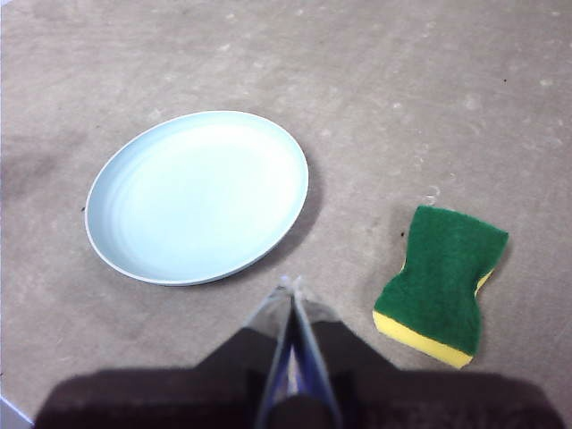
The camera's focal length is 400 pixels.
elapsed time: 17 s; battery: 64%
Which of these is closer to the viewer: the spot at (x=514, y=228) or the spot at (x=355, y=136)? The spot at (x=514, y=228).
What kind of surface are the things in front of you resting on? A flat, worn, brownish-grey surface
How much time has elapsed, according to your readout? My readout says 17 seconds have elapsed.
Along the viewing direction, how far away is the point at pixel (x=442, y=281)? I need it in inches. 10.8 inches.
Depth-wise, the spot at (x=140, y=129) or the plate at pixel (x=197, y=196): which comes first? The plate at pixel (x=197, y=196).
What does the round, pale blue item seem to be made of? Smooth plastic or ceramic
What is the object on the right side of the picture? It is a green and yellow scrubbing sponge.
